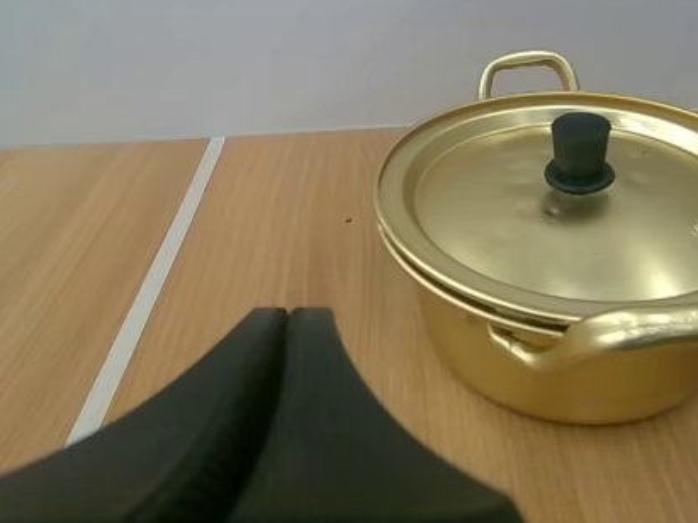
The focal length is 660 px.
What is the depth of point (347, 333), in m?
0.311
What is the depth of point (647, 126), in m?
0.313
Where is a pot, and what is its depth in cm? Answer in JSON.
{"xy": [593, 243], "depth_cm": 24.0}
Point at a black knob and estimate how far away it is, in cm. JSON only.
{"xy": [578, 170], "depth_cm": 26.0}
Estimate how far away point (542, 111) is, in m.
0.330
